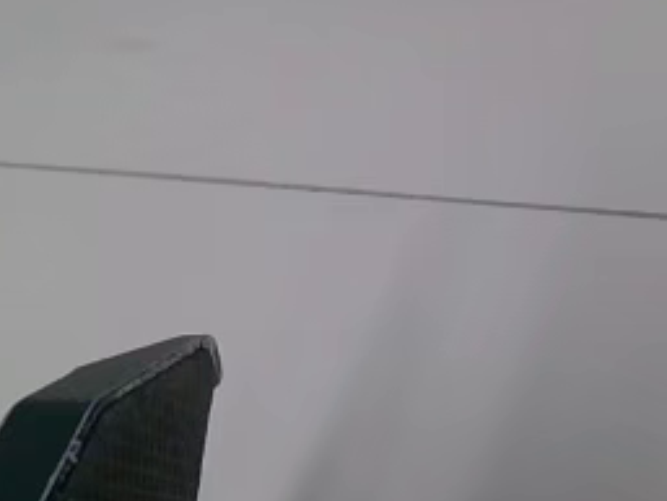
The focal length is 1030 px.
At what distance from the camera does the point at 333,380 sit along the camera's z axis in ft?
0.744

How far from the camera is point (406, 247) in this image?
0.257 m

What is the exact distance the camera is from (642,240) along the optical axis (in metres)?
0.243

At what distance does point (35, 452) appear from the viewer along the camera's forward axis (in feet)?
0.236

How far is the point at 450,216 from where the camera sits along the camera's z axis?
26.3cm

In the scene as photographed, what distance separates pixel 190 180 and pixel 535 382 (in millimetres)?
125

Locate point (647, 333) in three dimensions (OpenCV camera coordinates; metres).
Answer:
(0.069, 0.018, 0.220)

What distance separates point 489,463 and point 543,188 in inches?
3.45

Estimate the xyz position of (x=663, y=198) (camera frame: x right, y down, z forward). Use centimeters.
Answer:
(8.3, -1.3, 25.2)

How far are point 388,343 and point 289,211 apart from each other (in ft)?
0.196

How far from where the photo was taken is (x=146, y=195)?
294 millimetres

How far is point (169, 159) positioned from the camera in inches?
11.88

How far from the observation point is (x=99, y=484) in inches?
2.91

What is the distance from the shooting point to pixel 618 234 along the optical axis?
246 mm

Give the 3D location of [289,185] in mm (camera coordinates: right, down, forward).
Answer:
(-12, -17, 285)

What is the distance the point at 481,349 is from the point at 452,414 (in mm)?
20
